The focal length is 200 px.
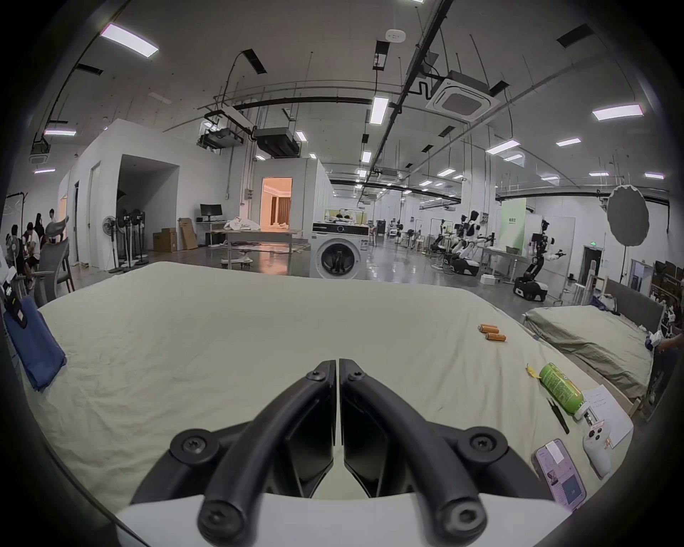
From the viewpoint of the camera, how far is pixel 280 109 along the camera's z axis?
5.728 metres

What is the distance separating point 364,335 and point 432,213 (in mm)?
8316

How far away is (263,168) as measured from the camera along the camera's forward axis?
6.341m

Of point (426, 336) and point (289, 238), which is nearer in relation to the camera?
point (426, 336)

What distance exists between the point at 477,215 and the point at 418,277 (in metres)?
2.347

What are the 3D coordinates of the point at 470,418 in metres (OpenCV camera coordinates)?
(0.224, 0.252, 0.247)

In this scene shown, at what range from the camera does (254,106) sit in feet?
11.057

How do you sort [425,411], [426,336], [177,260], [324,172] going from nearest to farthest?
[425,411], [426,336], [177,260], [324,172]

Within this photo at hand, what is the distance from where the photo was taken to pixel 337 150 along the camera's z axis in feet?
25.942

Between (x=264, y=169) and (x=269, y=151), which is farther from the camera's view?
(x=264, y=169)

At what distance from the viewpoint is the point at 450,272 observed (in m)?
4.558

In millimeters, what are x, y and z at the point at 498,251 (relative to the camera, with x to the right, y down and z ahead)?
(3674, -519, 3819)

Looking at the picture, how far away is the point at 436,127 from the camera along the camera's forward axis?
598.2 cm

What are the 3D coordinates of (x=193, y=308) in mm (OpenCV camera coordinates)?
(-496, 115, 554)

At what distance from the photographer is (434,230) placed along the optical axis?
750.2 centimetres

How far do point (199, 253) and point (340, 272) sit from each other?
414.1cm

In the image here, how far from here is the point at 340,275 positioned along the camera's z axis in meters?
2.166

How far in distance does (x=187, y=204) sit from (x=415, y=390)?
21.078 feet

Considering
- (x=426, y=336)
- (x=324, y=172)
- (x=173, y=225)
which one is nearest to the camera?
(x=426, y=336)

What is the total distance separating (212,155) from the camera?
494.0 centimetres

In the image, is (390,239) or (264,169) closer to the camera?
(264,169)

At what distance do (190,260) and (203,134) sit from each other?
4.178 metres

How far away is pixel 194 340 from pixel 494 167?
27.870 ft
